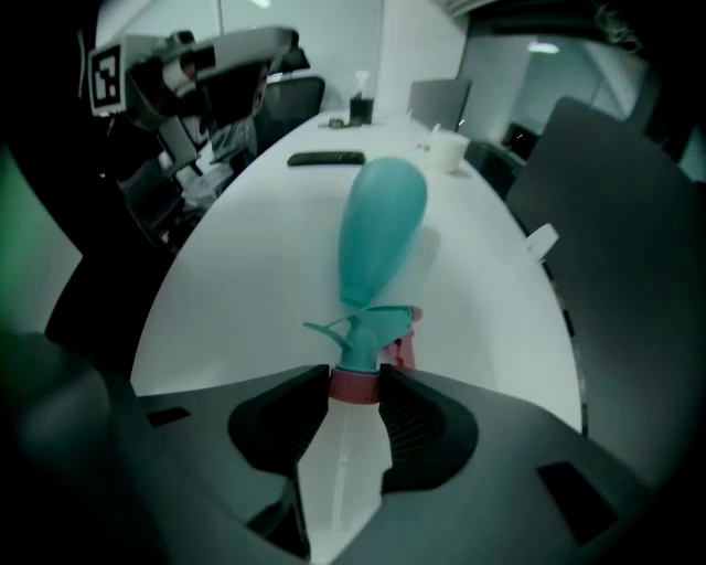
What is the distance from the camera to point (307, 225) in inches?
8.15

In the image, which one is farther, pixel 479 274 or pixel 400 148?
pixel 400 148

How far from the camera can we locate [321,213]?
22.0cm

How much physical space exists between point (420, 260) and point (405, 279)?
0.034m

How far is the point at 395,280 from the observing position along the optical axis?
0.168m

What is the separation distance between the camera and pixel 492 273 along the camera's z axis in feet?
0.580

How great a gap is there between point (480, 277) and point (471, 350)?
0.091 meters

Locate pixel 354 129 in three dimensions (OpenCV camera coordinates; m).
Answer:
(0.002, -0.585, 0.495)

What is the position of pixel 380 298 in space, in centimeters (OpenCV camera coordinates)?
(2.5, 1.3, 15.7)

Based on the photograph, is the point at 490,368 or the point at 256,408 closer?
the point at 256,408

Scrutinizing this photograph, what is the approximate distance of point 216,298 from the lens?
0.500ft

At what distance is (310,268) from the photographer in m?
0.174

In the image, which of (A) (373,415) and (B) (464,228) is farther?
(B) (464,228)

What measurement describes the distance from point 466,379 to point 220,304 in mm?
252

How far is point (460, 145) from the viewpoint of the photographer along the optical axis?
0.250 meters

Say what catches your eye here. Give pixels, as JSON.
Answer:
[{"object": "bottle", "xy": [382, 220]}]

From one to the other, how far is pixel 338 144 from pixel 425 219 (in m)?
0.374

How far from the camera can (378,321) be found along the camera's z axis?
4.23 inches
